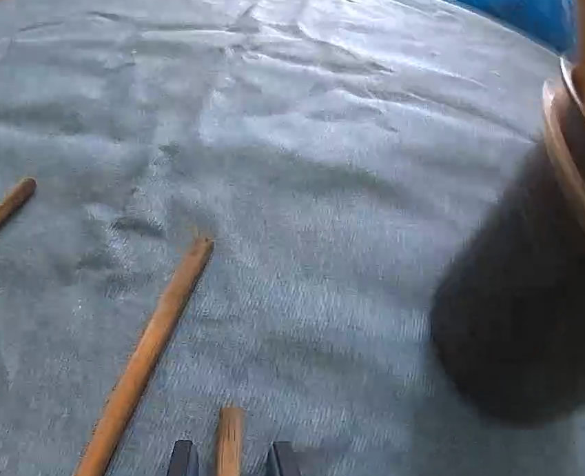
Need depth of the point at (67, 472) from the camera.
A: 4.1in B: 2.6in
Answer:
A
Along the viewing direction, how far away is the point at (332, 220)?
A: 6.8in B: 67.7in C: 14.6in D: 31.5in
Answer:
A
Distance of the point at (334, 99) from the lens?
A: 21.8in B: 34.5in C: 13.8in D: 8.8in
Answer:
D
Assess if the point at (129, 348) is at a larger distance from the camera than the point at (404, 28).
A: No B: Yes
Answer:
A
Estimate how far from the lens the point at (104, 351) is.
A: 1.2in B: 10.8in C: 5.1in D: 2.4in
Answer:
C
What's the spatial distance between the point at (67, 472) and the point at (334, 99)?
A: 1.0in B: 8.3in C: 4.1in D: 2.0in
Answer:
B
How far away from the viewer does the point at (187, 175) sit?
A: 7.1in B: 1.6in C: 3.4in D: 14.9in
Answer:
A
